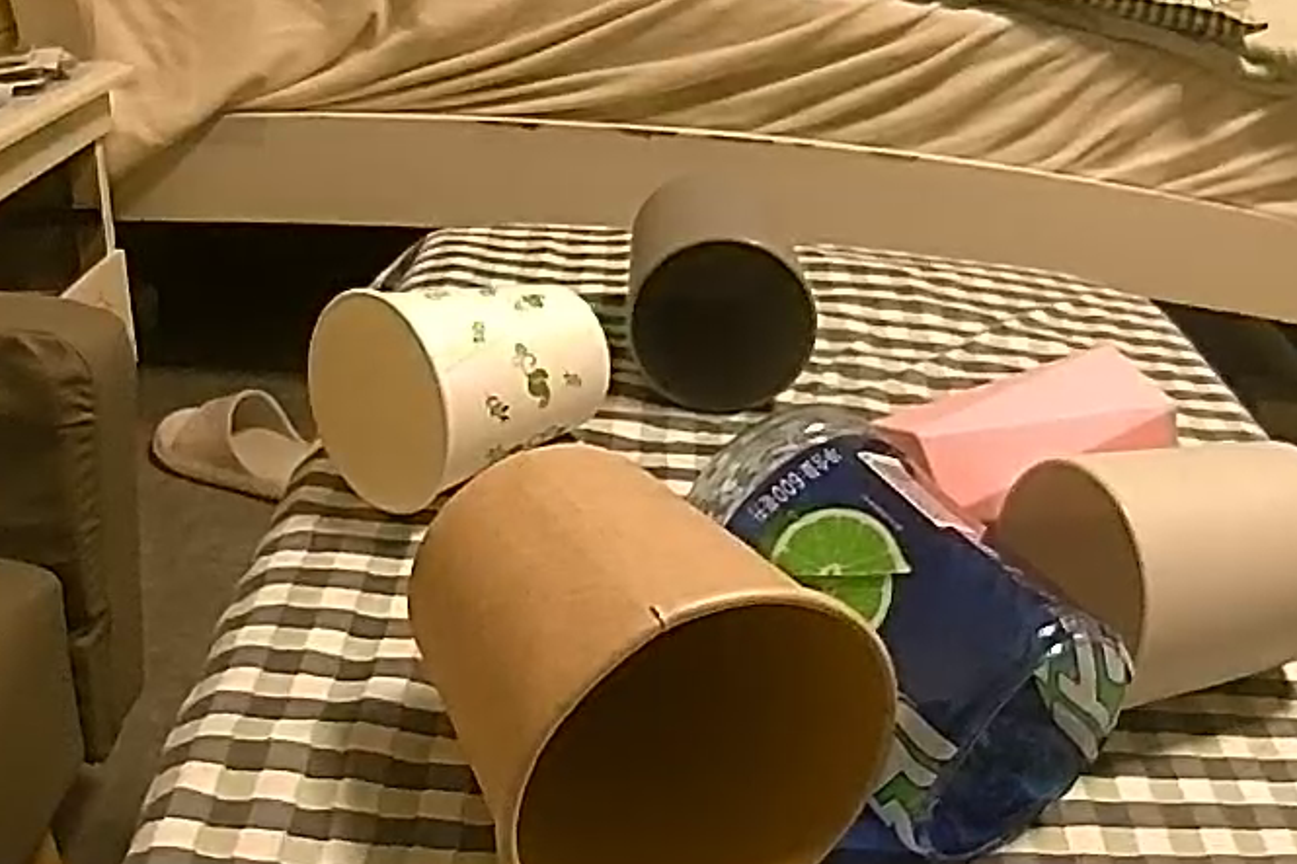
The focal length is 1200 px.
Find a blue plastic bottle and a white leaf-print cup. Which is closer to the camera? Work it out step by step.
Blue plastic bottle: pixel (948, 669), depth ≈ 23.8 cm
White leaf-print cup: pixel (461, 387), depth ≈ 35.4 cm
Comparison: 23.8 < 35.4
Closer: blue plastic bottle
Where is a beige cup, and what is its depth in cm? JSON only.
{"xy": [1202, 572], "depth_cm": 27.0}
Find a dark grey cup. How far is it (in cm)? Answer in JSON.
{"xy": [718, 299], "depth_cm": 44.1}
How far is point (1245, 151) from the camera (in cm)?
117.9
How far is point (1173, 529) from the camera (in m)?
0.27
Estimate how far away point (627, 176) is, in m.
1.30
